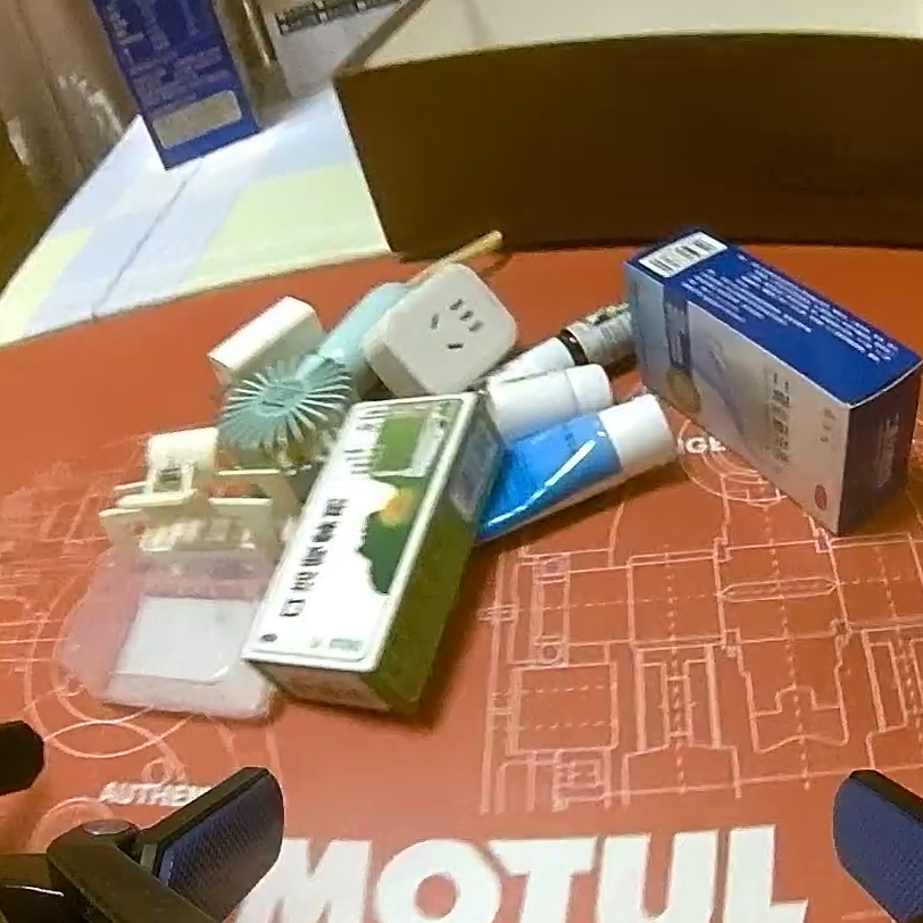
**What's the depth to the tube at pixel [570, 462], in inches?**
The estimated depth of the tube at pixel [570, 462] from the camera is 12.1 inches.

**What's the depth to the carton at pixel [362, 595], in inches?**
The estimated depth of the carton at pixel [362, 595] from the camera is 10.5 inches.

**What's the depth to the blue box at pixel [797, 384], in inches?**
The estimated depth of the blue box at pixel [797, 384] from the camera is 10.3 inches.

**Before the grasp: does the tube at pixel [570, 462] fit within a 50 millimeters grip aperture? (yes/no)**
Yes.

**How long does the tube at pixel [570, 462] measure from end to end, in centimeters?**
From one end to the other, the tube at pixel [570, 462] is roughly 7.2 centimeters.

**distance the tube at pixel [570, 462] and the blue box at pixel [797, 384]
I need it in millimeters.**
A straight line from the tube at pixel [570, 462] to the blue box at pixel [797, 384] would be 88 millimeters long.

